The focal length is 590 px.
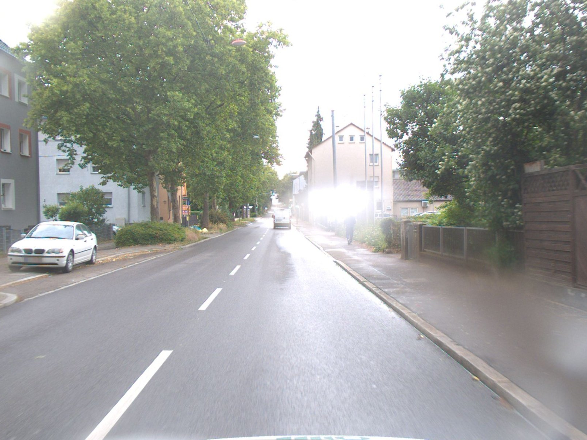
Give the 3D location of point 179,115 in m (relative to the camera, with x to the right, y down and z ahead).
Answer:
(-5.07, -4.44, 26.32)

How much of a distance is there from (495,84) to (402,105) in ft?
17.9

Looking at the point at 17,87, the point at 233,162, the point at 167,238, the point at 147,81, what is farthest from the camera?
the point at 233,162

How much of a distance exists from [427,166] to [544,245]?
5496mm

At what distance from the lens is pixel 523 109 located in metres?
10.5

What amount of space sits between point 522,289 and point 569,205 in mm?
2173

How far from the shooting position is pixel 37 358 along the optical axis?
640 cm

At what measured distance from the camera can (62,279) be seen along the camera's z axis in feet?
50.2

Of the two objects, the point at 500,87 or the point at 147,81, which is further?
the point at 147,81

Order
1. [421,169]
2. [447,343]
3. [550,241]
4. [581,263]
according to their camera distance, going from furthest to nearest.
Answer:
[421,169]
[550,241]
[581,263]
[447,343]

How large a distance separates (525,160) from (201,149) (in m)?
27.6

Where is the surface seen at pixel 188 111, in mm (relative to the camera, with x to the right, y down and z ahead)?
(-4790, -4683, 26844)

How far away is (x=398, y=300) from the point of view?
10443 millimetres

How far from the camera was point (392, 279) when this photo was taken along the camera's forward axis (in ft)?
44.7

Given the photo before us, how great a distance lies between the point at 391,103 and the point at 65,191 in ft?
126

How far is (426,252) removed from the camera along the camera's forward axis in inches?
712

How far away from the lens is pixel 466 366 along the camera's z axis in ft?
20.4

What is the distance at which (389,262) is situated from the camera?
62.6ft

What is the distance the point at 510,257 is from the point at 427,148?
4.14 meters

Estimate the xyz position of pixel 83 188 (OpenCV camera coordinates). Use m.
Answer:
(-13.88, -1.99, 39.17)

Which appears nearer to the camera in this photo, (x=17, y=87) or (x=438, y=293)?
(x=438, y=293)

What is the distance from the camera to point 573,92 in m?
9.96

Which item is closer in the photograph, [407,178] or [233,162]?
[407,178]
